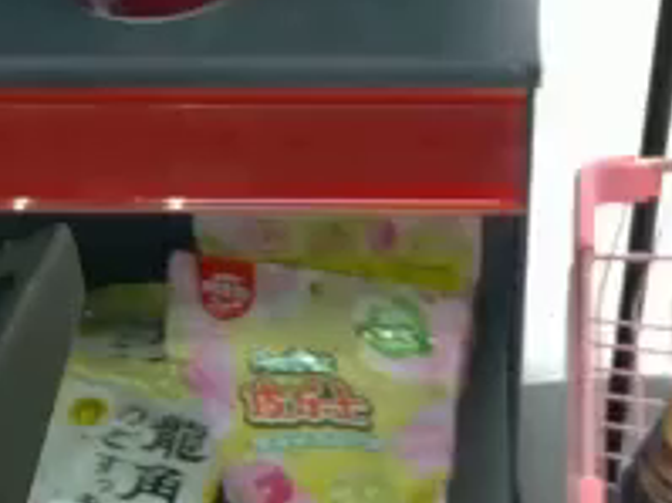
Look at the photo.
Estimate the distance from the camera to the surface at <160, 190>. In inches, please. Reply in plain English. Answer: From the viewpoint of this photo, the surface at <160, 190> is 14.6 inches away.
Distance of the surface at <28, 52> from the lens, in inches? Reply in plain English. Answer: The surface at <28, 52> appears at a camera distance of 14.6 inches.
how far away is the surface at <390, 15> from the camera in this shot
In inches, please. Reply in plain English. Answer: Relative to the camera, the surface at <390, 15> sits at a depth of 14.6 inches.
How far apart, point to point, are the surface at <390, 15> and the surface at <315, 48>, in inches? Reply in plain English. Answer: The estimated distance from the surface at <315, 48> to the surface at <390, 15> is 1.2 inches.
The surface at <254, 143> or the surface at <592, 136>: which one is nearer the camera? Reply in plain English. Answer: For the surface at <254, 143> versus the surface at <592, 136>, closer to the camera is the surface at <254, 143>.
